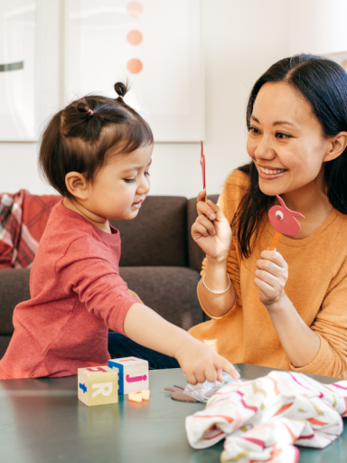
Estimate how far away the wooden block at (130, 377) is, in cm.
80.2
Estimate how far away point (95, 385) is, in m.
0.765
